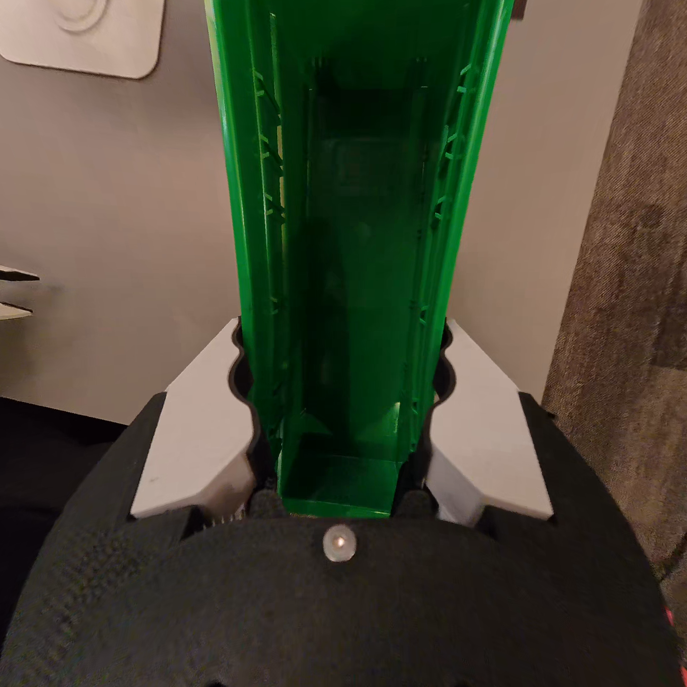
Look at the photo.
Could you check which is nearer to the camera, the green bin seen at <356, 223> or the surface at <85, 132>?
The nearer one is the green bin seen at <356, 223>.
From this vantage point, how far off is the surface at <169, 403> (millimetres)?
I'd say 82 millimetres.
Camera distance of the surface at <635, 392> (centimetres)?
Close to 96.5 centimetres.
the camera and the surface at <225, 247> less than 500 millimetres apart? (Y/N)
Y
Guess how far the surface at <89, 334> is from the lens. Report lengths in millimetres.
Around 399 millimetres.
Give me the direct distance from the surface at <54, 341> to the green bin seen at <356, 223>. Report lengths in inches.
I'd say 18.7 inches.
